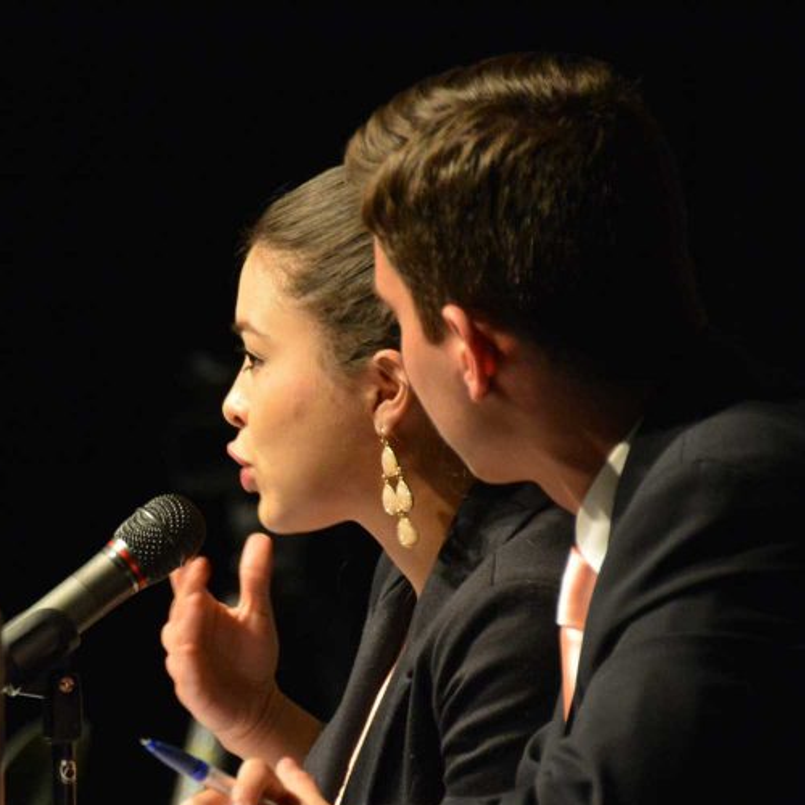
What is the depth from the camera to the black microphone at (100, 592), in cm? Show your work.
Edges: (2, 681), (200, 511)
Real size across the line of sight ≈ 18.5 cm
Apparent size = √((200 - 2)² + (681 - 511)²) = 261 px
Focal length ≈ 8870 px
Distance = focal length × real size / apparent size = 8870 × 18.5 / 261 = 628.7 cm
